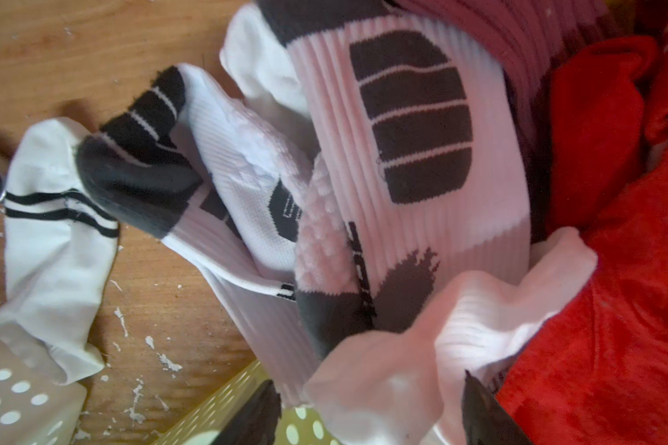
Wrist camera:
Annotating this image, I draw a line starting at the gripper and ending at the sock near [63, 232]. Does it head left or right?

left

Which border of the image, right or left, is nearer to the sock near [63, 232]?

left

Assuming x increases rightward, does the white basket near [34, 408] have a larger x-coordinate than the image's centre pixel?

no

